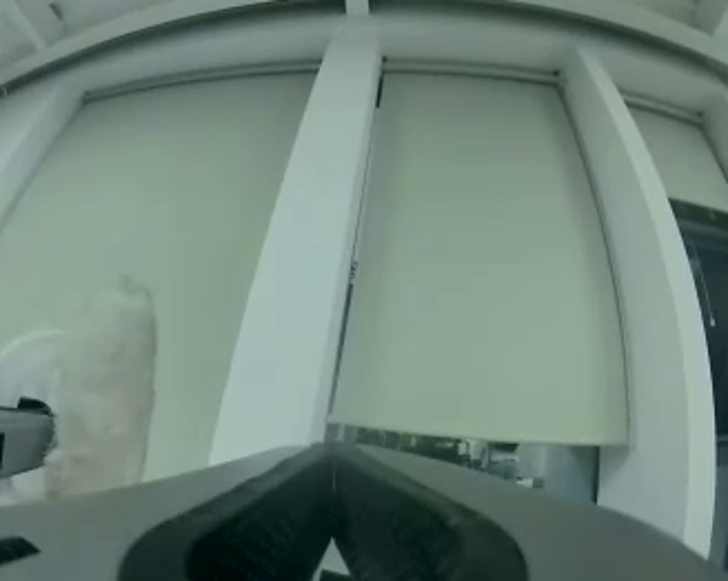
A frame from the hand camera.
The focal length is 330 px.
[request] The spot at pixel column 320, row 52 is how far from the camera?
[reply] Looks like 126.6cm.
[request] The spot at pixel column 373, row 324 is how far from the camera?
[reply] Looks like 85.9cm.
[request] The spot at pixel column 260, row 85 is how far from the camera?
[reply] Looks like 132.7cm.
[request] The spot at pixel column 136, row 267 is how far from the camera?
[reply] Looks like 99.3cm.
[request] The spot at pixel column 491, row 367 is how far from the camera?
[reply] Looks like 79.8cm.
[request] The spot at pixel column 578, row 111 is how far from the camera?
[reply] Looks like 106.8cm.
